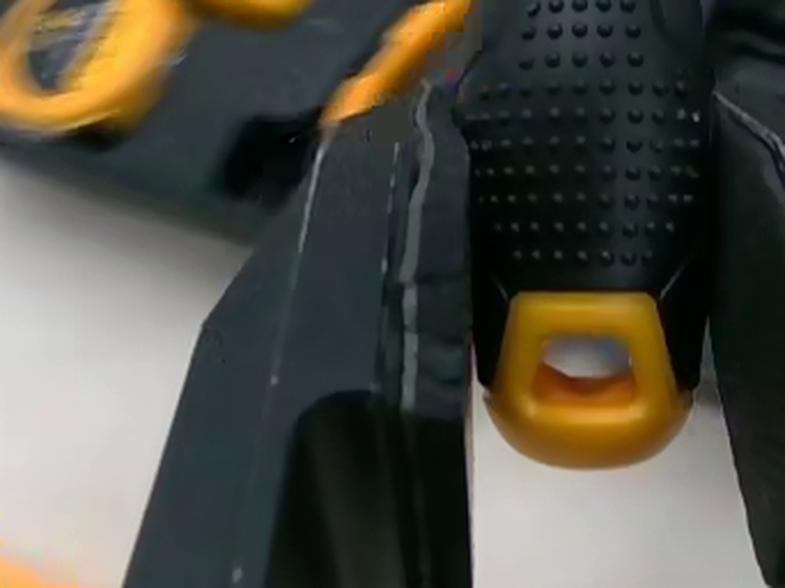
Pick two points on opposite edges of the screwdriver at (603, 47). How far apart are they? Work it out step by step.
Real size ≈ 2.0 cm
Endpoints: (478, 47), (703, 47)
Apparent size = 703 - 478 = 225 px
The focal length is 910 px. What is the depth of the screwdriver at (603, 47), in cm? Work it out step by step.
Depth = focal length · real size / apparent size = 910 · 2.0 / 225 = 8.1 cm
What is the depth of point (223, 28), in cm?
22.2
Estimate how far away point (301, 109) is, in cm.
20.7
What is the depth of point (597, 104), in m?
0.079
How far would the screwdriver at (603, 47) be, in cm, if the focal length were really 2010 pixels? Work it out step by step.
Depth = focal length · real size / apparent size = 2010 · 2.0 / 225 = 17.9 cm
